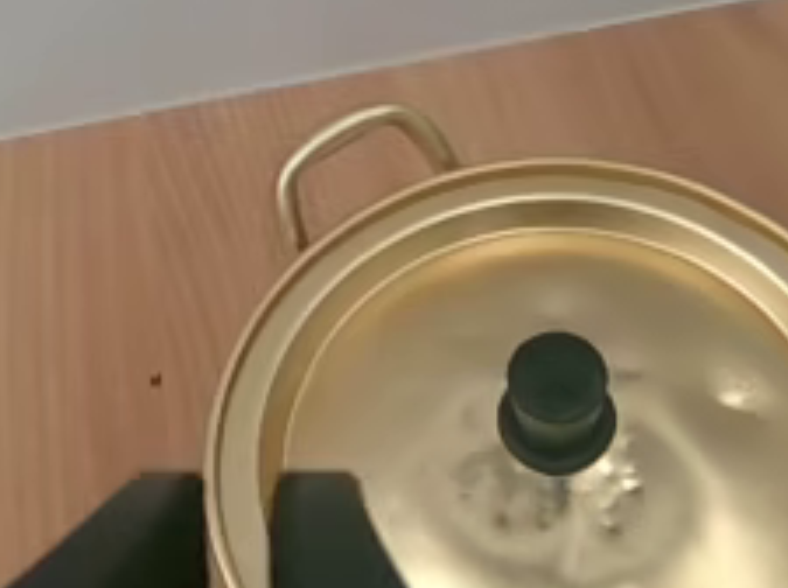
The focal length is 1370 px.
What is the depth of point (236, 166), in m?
0.484
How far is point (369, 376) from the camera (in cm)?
34.5
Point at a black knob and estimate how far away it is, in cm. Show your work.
Position in the image: (562, 400)
Opposite edges: (556, 330), (556, 477)
Size in pixels = 477 − 330 = 147 px
Real size ≈ 3.5 cm
Distance = focal length × real size ÷ size in pixels = 1370 × 3.5 ÷ 147 = 32.6 cm
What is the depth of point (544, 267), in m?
0.359
